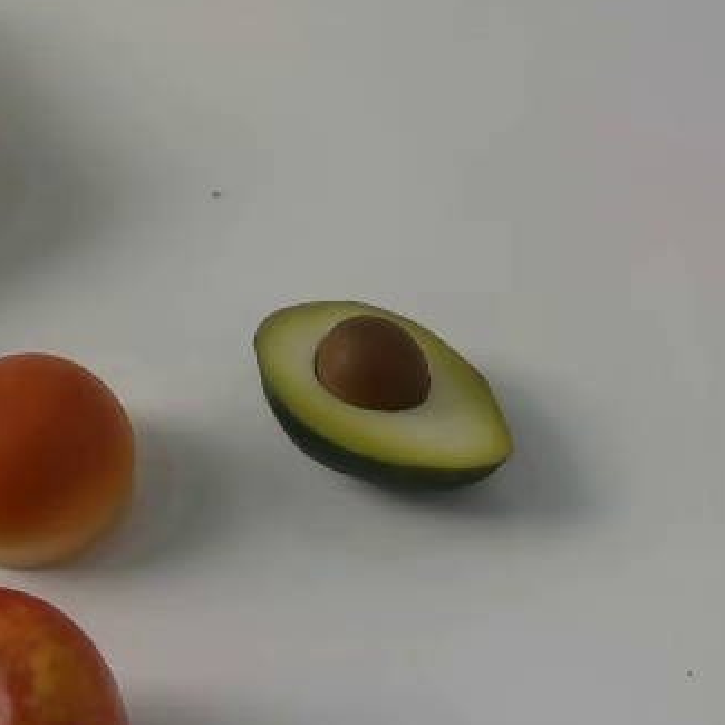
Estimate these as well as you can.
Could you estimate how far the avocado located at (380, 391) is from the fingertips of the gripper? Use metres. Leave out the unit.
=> 0.304
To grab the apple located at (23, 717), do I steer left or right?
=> left
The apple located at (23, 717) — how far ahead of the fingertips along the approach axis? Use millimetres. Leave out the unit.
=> 166
